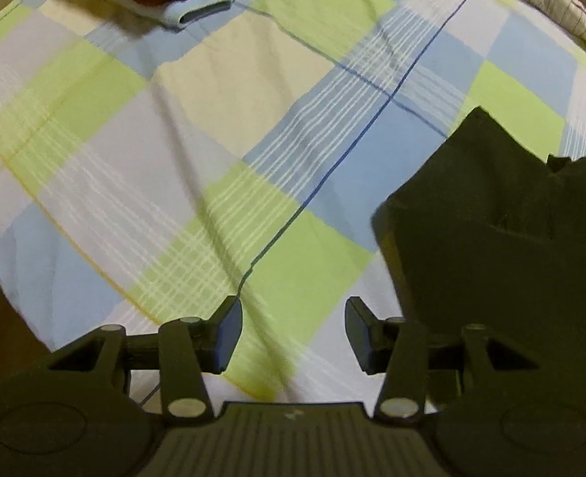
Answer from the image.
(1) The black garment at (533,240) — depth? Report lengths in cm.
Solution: around 29.4 centimetres
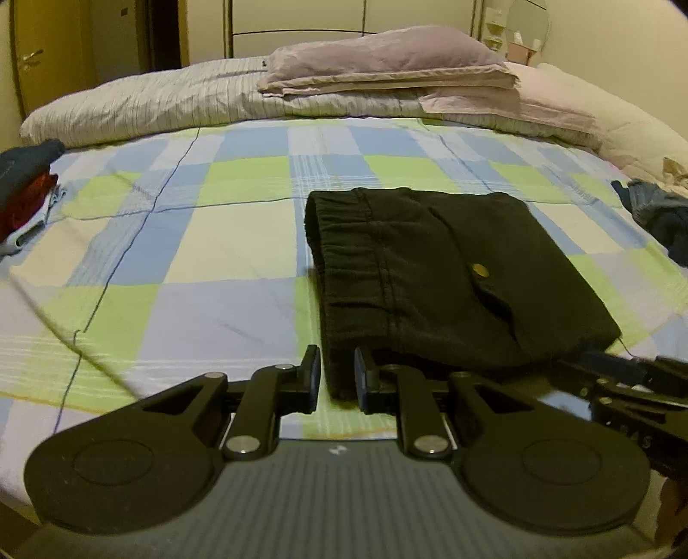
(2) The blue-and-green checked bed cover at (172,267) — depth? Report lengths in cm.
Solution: around 33.6 centimetres
